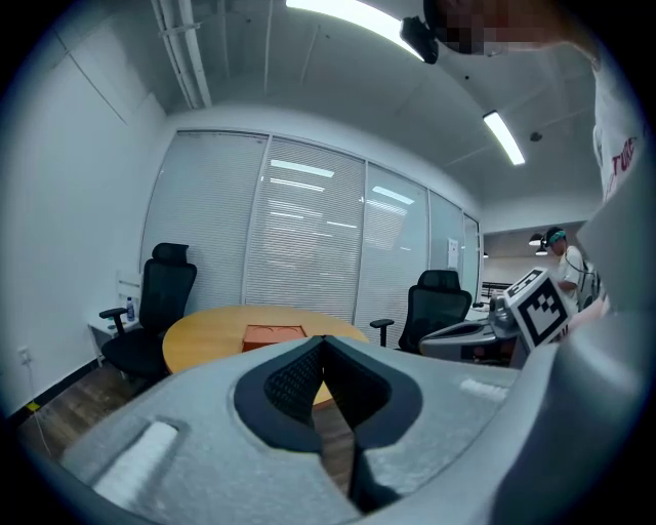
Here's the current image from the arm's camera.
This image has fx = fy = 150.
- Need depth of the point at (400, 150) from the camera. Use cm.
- 186 centimetres
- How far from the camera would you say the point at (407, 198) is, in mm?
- 1844 millimetres
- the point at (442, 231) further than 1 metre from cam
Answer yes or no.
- Yes
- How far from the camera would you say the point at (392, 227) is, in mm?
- 1744 millimetres
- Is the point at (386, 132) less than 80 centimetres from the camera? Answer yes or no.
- No
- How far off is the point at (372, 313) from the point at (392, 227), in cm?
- 103 centimetres
